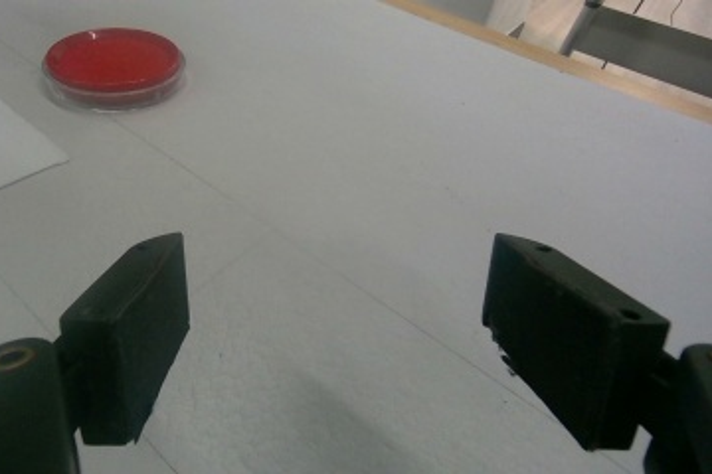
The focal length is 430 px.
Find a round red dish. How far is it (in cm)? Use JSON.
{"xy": [113, 68], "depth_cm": 24.8}
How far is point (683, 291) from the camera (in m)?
0.194
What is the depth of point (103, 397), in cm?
6.5
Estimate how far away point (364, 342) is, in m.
0.158
